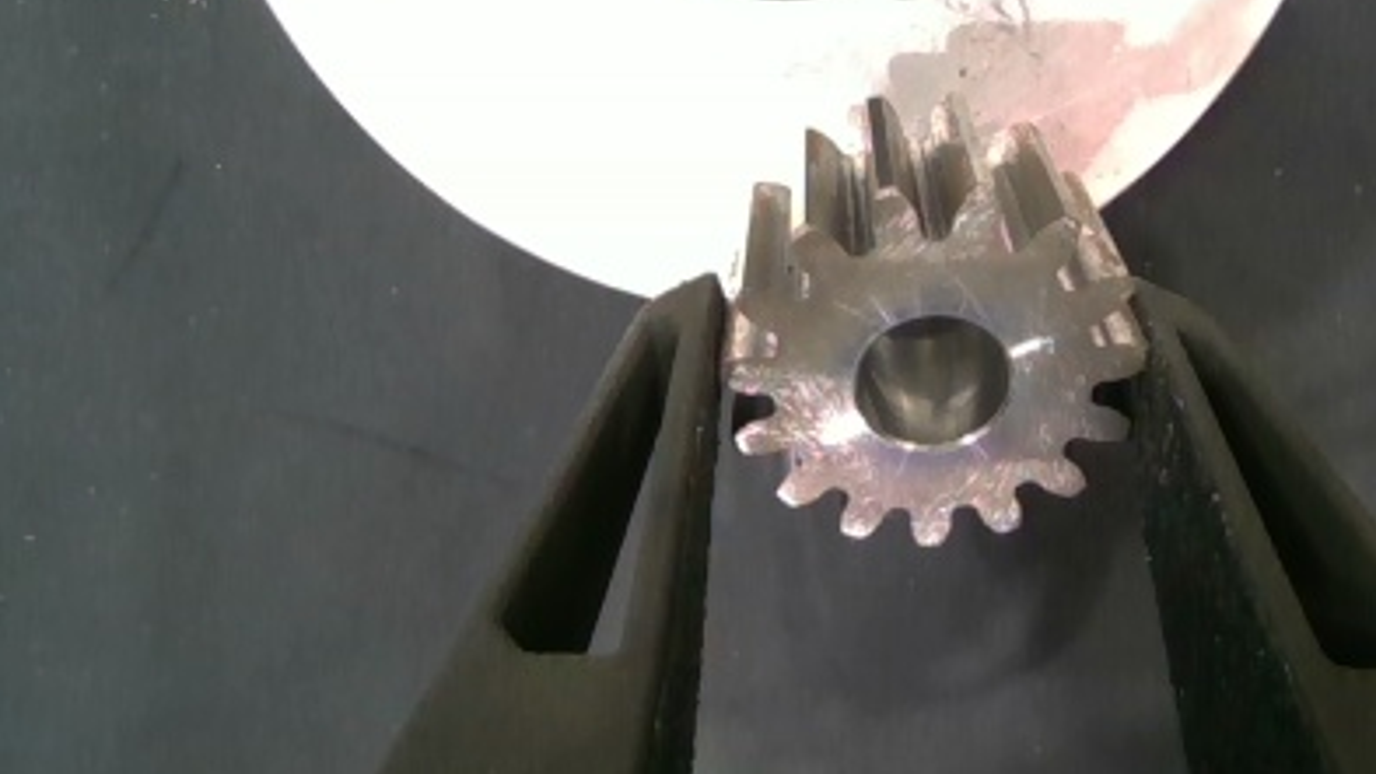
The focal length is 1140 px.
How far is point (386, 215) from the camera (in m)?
0.159
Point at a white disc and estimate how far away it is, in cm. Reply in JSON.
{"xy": [593, 89], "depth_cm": 14.9}
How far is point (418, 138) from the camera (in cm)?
15.1
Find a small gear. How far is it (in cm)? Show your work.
Position in the image: (936, 334)
Endpoints: (740, 291), (1140, 360)
Apparent size = √((1140 - 740)² + (360 - 291)²) = 406 px
Physical size ≈ 3.9 cm
Distance = focal length × physical size / apparent size = 1140 × 3.9 / 406 = 11.0 cm
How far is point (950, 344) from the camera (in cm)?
11.6
